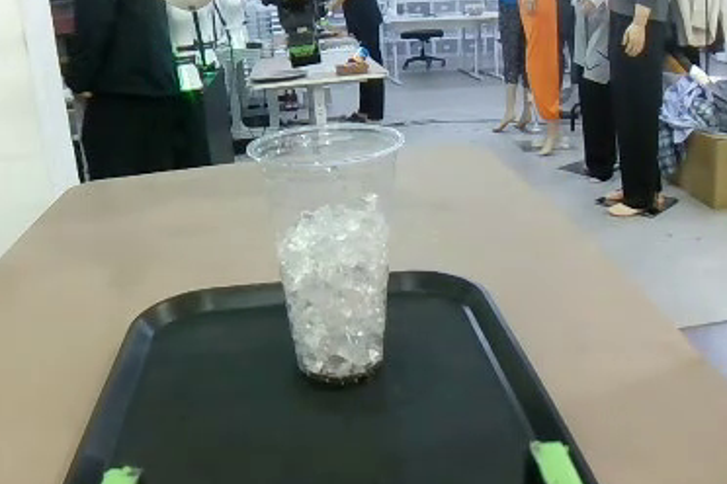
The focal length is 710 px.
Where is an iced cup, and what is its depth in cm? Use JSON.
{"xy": [327, 174], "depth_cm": 38.0}
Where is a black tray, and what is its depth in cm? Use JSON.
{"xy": [262, 461], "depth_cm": 35.7}
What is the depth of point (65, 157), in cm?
202.1
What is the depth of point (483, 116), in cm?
485.7
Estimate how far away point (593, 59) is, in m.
3.314
